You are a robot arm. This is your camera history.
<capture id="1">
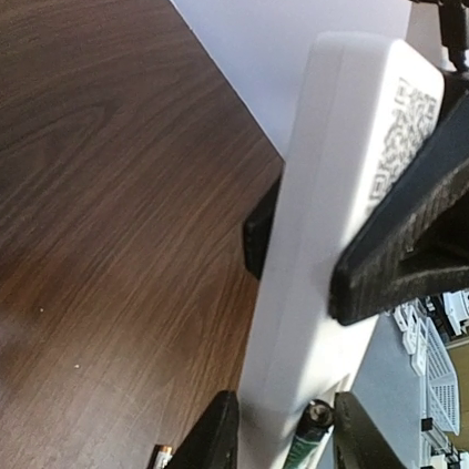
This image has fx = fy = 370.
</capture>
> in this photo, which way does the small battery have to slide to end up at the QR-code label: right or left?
right
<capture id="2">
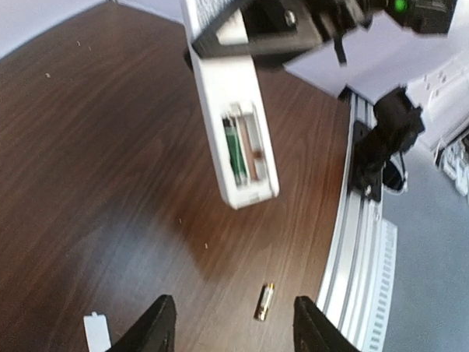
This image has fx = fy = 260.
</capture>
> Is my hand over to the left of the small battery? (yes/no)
Yes.
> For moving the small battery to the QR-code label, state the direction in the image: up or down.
up
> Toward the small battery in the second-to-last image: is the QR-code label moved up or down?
down
